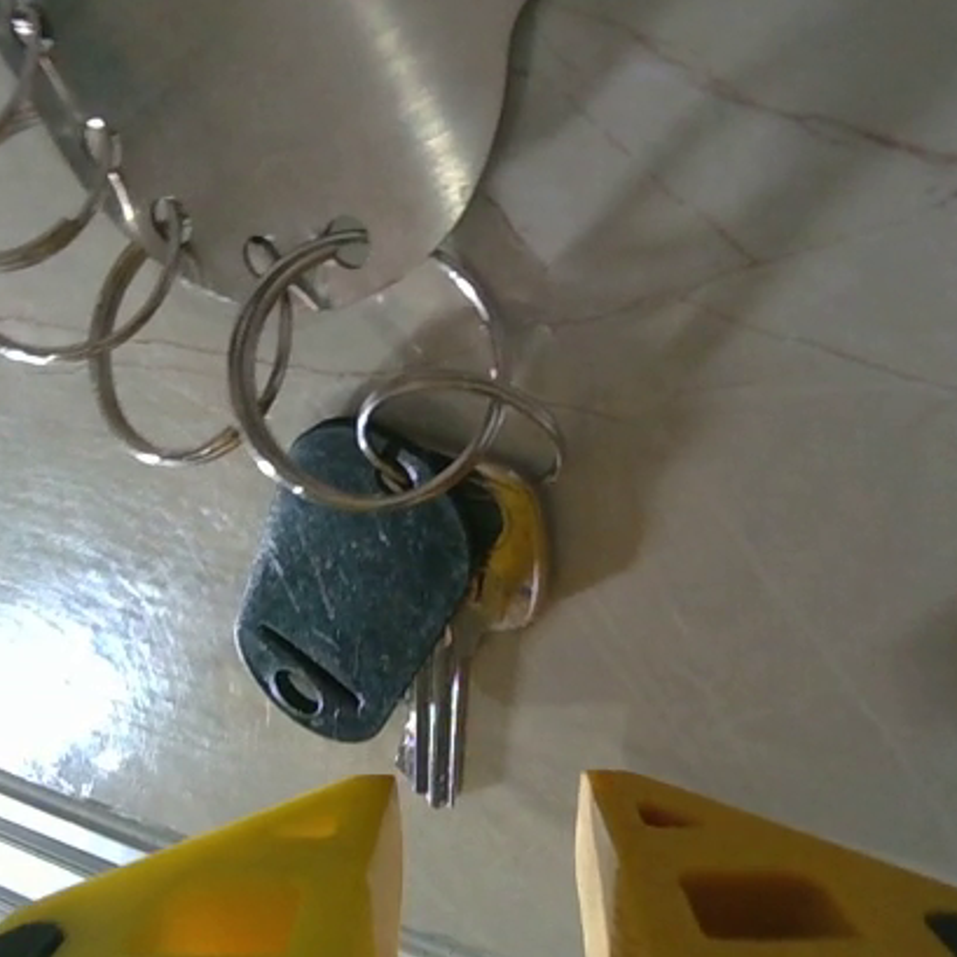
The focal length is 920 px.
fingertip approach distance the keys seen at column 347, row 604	1 cm
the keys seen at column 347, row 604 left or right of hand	left
